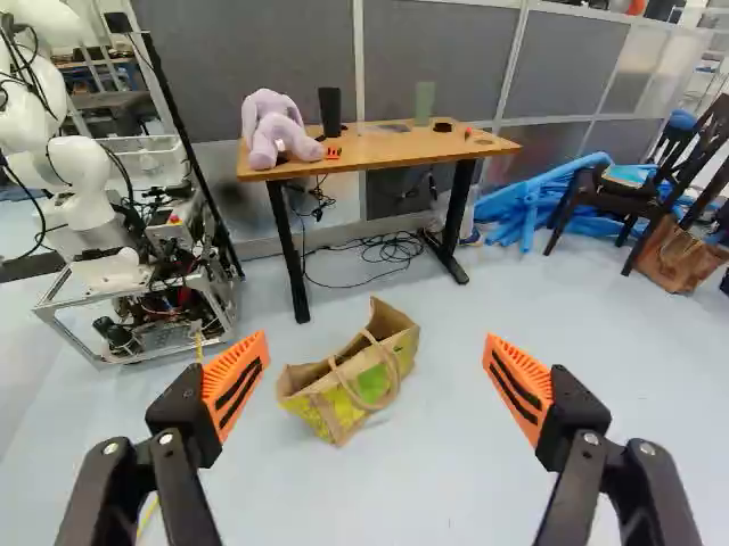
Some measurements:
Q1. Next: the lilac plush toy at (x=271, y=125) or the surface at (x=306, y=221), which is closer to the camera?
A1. The lilac plush toy at (x=271, y=125) is in front.

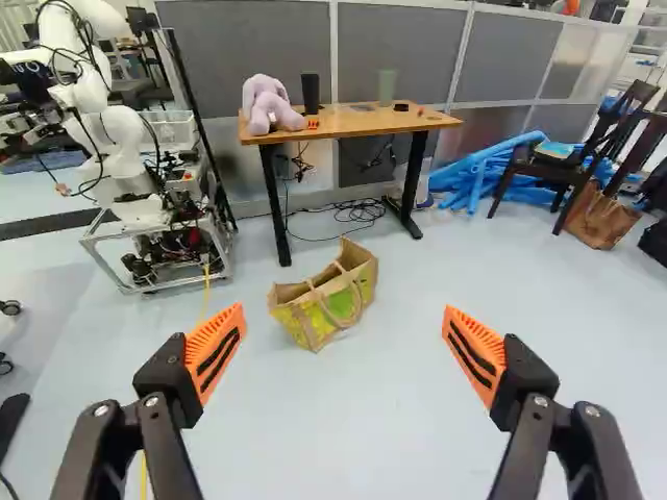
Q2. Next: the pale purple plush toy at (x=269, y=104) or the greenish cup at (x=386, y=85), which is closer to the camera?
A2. The pale purple plush toy is in front.

